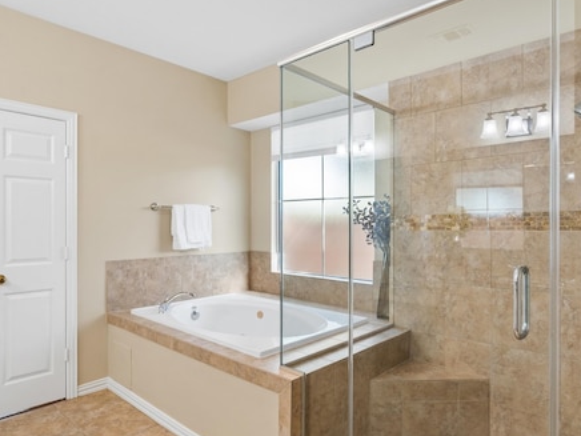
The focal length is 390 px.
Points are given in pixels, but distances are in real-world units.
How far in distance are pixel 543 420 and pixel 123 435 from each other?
2.27 metres

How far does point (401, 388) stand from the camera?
200 centimetres

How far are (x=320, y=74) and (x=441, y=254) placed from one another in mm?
1225

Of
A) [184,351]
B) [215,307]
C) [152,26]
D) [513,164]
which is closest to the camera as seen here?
[513,164]

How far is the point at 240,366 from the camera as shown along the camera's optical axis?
78.0 inches

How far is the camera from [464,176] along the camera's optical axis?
2182mm

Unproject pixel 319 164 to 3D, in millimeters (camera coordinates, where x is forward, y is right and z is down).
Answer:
(2299, 170, -312)

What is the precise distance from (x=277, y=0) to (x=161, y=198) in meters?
1.83

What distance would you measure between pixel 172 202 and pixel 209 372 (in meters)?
1.75

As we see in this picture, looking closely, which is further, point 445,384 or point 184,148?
point 184,148

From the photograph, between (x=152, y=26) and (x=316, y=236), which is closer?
(x=316, y=236)

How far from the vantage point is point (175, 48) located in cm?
316

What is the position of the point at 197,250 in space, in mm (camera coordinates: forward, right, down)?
(3648, -854, 296)

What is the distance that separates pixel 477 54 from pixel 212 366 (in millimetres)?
2233

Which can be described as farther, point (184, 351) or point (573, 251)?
point (184, 351)

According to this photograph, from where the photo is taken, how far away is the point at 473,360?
6.79ft

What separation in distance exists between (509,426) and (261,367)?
1248 millimetres

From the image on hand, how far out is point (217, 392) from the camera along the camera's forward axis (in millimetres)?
2111

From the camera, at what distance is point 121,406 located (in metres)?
2.74

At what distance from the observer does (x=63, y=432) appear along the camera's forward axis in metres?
2.38

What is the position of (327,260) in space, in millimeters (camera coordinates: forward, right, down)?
(2182, 206, 238)

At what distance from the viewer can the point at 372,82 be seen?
217 cm

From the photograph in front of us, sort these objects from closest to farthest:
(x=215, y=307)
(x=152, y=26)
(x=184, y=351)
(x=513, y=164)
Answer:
(x=513, y=164) → (x=184, y=351) → (x=152, y=26) → (x=215, y=307)
